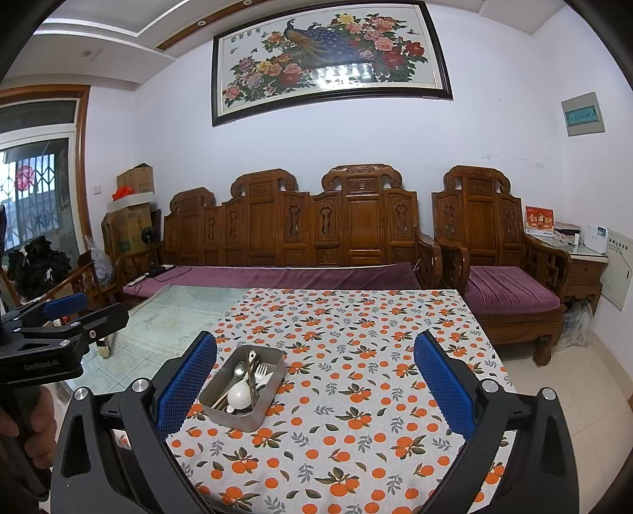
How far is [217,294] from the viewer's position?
1.00m

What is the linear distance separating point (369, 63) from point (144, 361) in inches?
79.14

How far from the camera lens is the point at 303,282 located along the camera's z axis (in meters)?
1.34

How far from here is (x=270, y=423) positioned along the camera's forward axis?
389 millimetres

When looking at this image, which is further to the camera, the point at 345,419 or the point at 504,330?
the point at 504,330

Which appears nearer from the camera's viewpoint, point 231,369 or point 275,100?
point 231,369

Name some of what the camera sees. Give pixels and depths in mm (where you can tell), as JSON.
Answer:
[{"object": "rectangular metal tray", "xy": [221, 411]}, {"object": "white ladle", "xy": [239, 395], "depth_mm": 415}]

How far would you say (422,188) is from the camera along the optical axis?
4.670ft

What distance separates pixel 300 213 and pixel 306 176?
0.26 metres

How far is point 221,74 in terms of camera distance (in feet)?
4.73

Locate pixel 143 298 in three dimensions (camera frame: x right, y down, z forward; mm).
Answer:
(-1179, 218, 1363)

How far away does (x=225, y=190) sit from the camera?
1.77 metres

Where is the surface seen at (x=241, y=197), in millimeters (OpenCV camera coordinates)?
(-551, -518, 1719)

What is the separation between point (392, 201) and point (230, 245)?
1.20 metres

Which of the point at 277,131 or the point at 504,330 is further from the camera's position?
the point at 277,131

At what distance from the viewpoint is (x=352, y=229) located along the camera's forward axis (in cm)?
153.8

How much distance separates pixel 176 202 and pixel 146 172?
0.53 metres

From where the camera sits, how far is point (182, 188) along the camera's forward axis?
1.87 m
